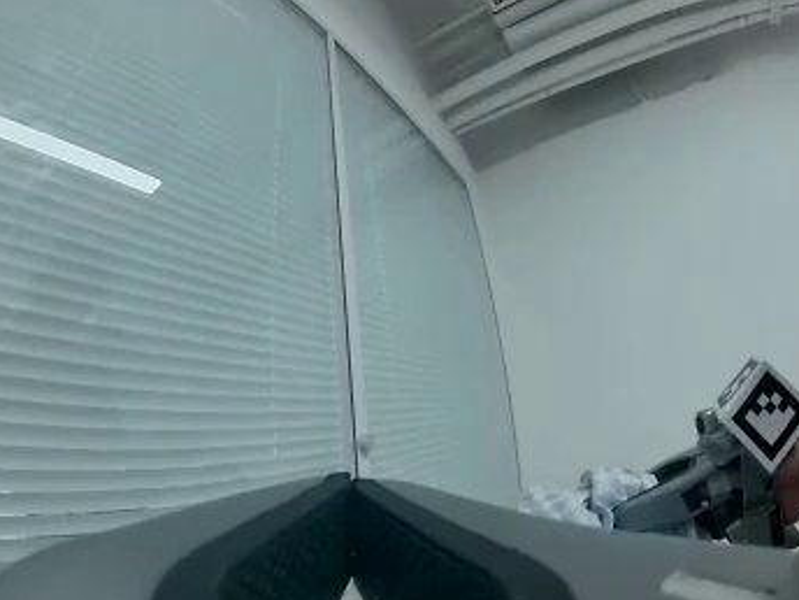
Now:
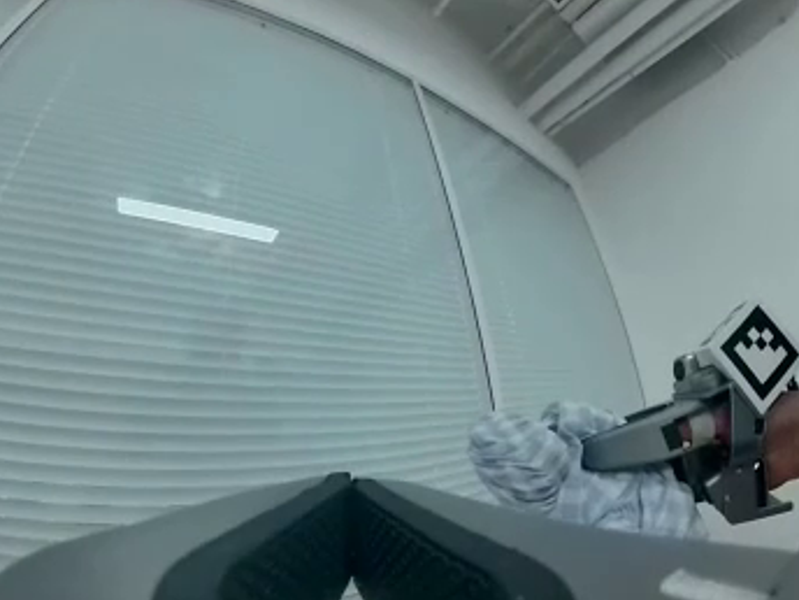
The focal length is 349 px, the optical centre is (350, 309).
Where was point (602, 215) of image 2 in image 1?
[492, 219]
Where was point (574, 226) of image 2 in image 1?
[463, 222]
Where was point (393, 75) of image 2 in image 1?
[307, 22]
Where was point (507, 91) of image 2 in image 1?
[424, 82]
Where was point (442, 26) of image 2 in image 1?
[375, 2]
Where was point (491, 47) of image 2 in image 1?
[419, 36]
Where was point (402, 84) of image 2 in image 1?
[314, 34]
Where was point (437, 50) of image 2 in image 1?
[363, 18]
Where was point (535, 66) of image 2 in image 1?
[458, 64]
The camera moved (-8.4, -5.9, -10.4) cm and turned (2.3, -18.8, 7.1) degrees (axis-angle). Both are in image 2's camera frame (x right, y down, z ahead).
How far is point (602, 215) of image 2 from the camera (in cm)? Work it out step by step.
In image 1: (492, 219)
Lens distortion: too large to triangulate
Depth ≈ 171.9 cm
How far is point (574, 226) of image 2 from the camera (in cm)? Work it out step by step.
In image 1: (463, 222)
Lens distortion: too large to triangulate
Depth ≈ 146.9 cm
